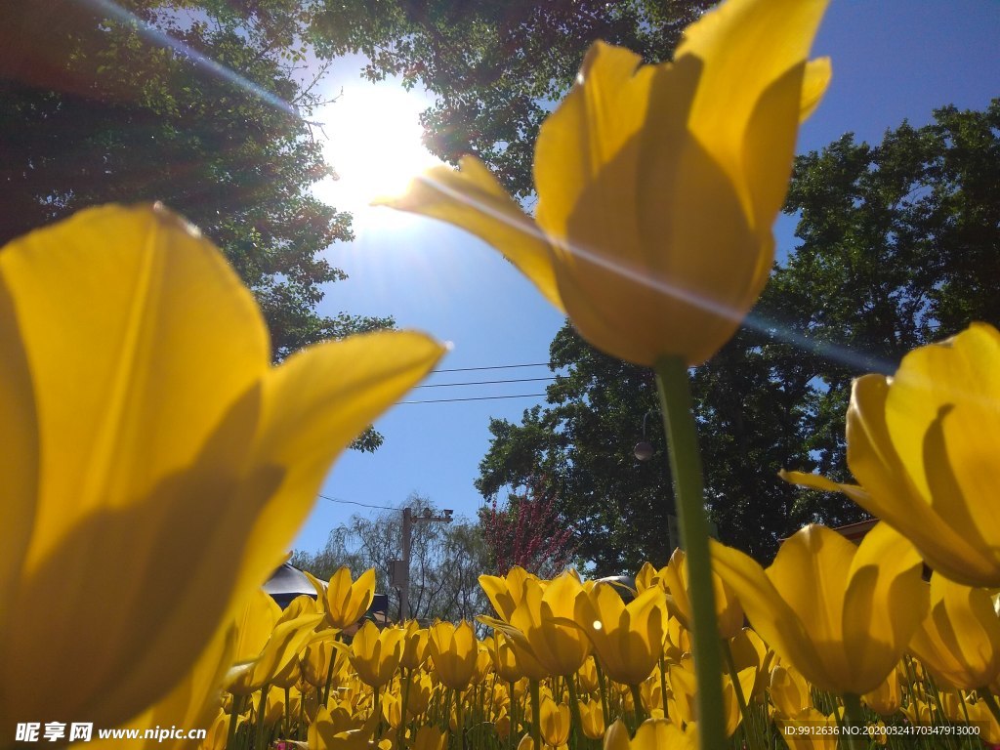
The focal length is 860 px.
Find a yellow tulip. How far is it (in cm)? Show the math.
Pixel: (832, 604)
Endpoints: (716, 570), (918, 624)
Size in the image = √((918 − 716)² + (624 − 570)²) = 209 px
Real size ≈ 6.4 cm
Depth = focal length × real size ÷ size in the image = 860 × 6.4 ÷ 209 = 26.3 cm
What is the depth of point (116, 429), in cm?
17.2
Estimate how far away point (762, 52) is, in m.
0.202
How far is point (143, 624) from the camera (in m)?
0.168
